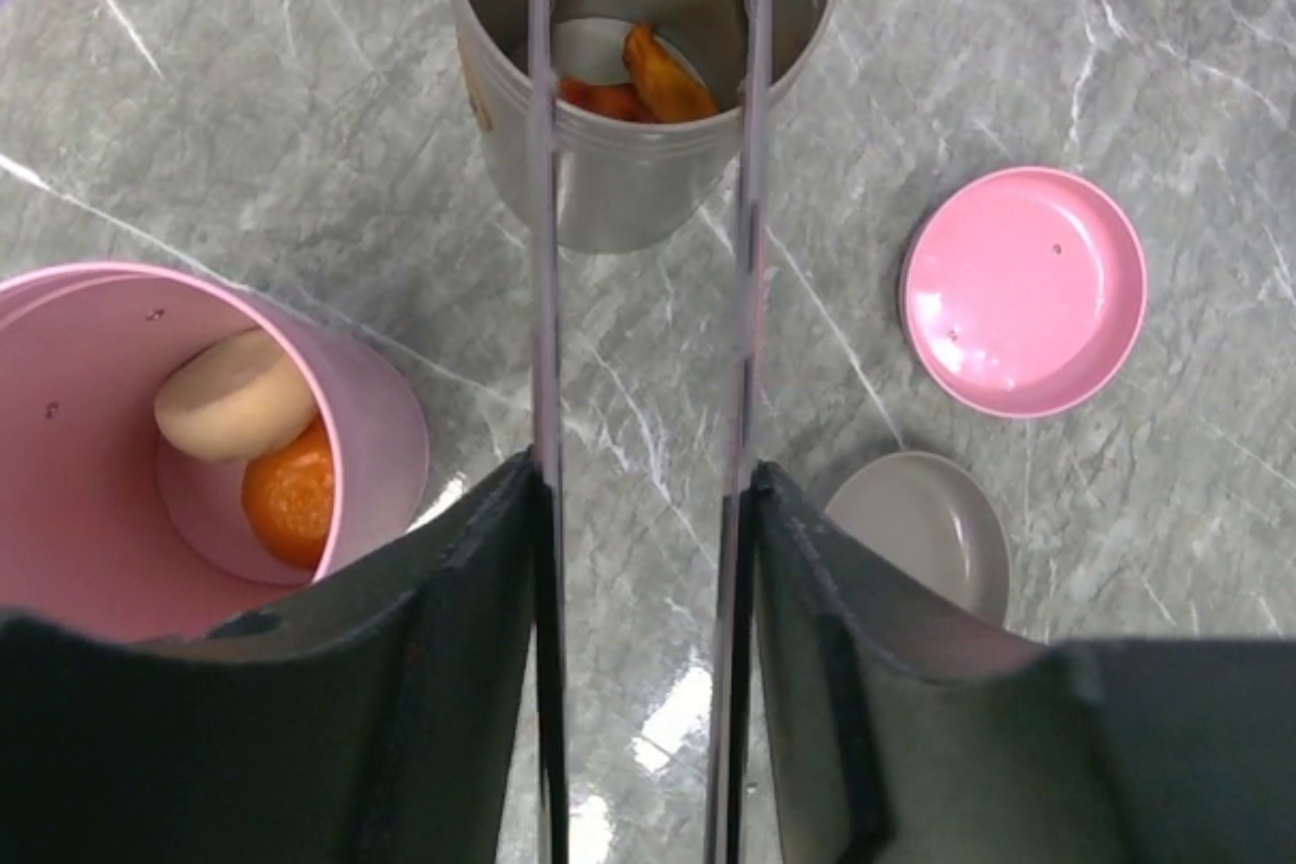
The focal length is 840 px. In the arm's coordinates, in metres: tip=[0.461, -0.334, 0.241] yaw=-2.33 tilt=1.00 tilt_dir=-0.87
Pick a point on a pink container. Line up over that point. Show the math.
Pink container: pixel (129, 477)
Where the gripper would land: (582, 467)
Error right in the image ≈ -0.168 m
Error up in the image ≈ -0.005 m
Image right, in the arm's axes = (cos(yaw), sin(yaw)) = (cos(-2.33), sin(-2.33)) = (-0.688, -0.725)
Image up, in the arm's axes = (-sin(yaw), cos(yaw)) = (0.725, -0.688)
Move = error right · image right + error up · image up = -0.168 · (-0.688, -0.725) + (-0.005) · (0.725, -0.688) = (0.112, 0.125) m
New position = tip + move = (0.461, -0.334) + (0.112, 0.125) = (0.573, -0.209) m
Length of the move = √(0.112² + 0.125²) = 0.168 m
Lined up to begin with (within 0.02 m)? 0.168 ≥ 0.02, so no
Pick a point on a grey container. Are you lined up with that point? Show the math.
Grey container: pixel (644, 178)
Where the gripper would land: (582, 467)
Error right in the image ≈ 0.009 m
Error up in the image ≈ 0.086 m
Image right, in the arm's axes = (cos(yaw), sin(yaw)) = (cos(-2.33), sin(-2.33)) = (-0.688, -0.725)
Image up, in the arm's axes = (-sin(yaw), cos(yaw)) = (0.725, -0.688)
Move = error right · image right + error up · image up = 0.009 · (-0.688, -0.725) + 0.086 · (0.725, -0.688) = (0.056, -0.066) m
New position = tip + move = (0.461, -0.334) + (0.056, -0.066) = (0.517, -0.400) m
Length of the move = √(0.056² + (-0.066)²) = 0.087 m
Lined up (within 0.02 m)? 0.087 ≥ 0.02, so no
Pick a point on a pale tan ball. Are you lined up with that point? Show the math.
Pale tan ball: pixel (232, 394)
Where the gripper would land: (582, 467)
Error right in the image ≈ -0.125 m
Error up in the image ≈ 0.025 m
Image right, in the arm's axes = (cos(yaw), sin(yaw)) = (cos(-2.33), sin(-2.33)) = (-0.688, -0.725)
Image up, in the arm's axes = (-sin(yaw), cos(yaw)) = (0.725, -0.688)
Move = error right · image right + error up · image up = -0.125 · (-0.688, -0.725) + 0.025 · (0.725, -0.688) = (0.104, 0.073) m
New position = tip + move = (0.461, -0.334) + (0.104, 0.073) = (0.565, -0.261) m
Length of the move = √(0.104² + 0.073²) = 0.127 m
Lined up (within 0.02 m)? 0.127 ≥ 0.02, so no
